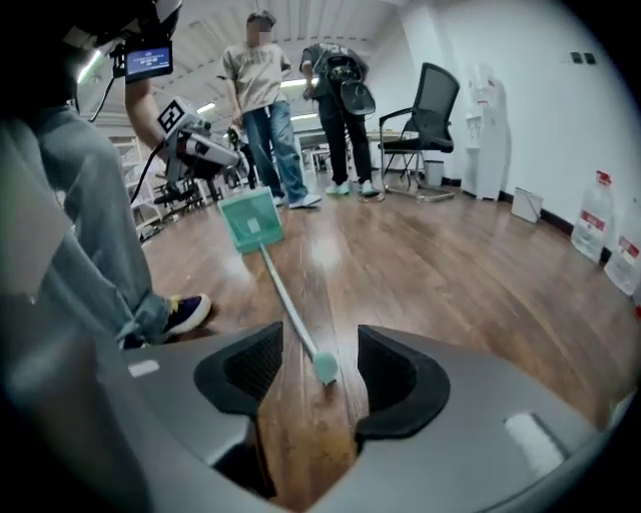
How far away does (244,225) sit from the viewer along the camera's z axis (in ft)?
1.958

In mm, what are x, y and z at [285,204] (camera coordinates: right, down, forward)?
(-295, -404, 1202)

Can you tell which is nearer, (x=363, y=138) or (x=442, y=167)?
(x=363, y=138)

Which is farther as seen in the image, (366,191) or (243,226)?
(366,191)

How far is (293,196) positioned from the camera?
1.033 m

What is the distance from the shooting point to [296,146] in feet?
4.807

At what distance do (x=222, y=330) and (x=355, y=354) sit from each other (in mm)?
301

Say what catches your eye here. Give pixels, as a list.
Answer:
- office chair (432, 105)
- small green cap (325, 369)

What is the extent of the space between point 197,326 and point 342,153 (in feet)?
4.233

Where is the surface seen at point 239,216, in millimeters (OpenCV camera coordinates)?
(-337, -152, 572)

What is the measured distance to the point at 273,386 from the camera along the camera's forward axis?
0.201 m

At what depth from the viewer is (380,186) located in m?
1.377

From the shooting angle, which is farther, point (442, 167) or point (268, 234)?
point (442, 167)

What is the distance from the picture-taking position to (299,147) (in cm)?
148.8

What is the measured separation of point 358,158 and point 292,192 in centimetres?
56.2

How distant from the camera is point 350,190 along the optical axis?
1315mm

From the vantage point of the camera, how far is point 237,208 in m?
0.555

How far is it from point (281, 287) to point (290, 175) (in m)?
0.854
